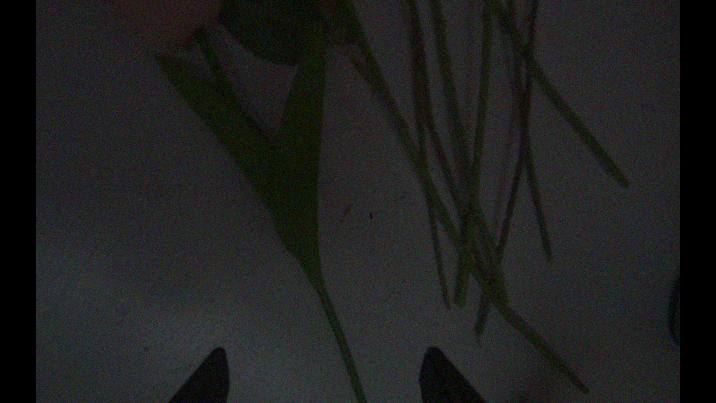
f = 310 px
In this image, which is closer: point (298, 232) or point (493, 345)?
Point (298, 232)

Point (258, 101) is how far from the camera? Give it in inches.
5.5 inches

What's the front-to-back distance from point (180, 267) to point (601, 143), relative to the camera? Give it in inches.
5.4 inches

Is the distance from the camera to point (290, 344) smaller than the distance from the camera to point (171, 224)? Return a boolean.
False

